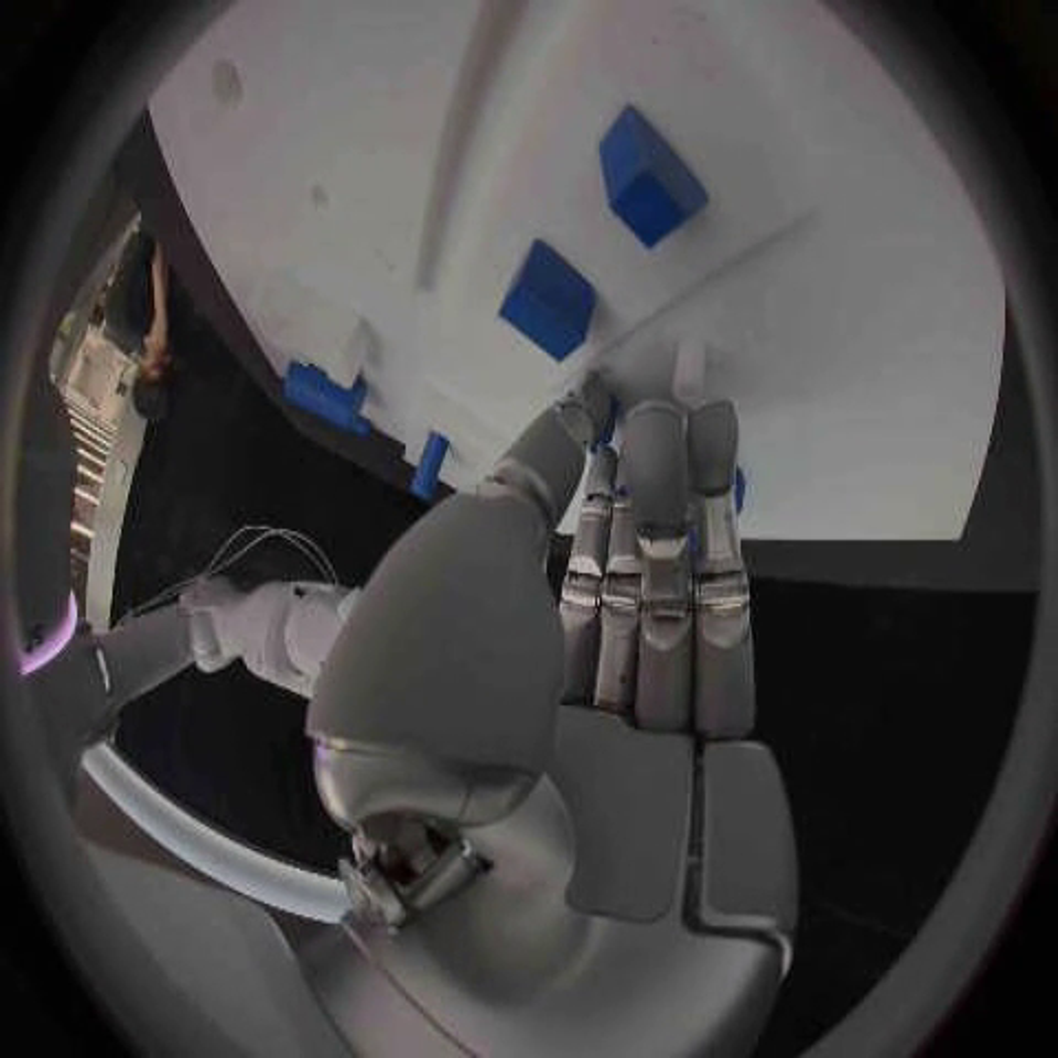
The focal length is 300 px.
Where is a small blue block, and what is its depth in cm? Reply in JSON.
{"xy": [549, 298], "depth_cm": 6.5}
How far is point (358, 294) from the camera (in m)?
0.109
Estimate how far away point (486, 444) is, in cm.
19.7
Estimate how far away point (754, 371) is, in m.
0.076
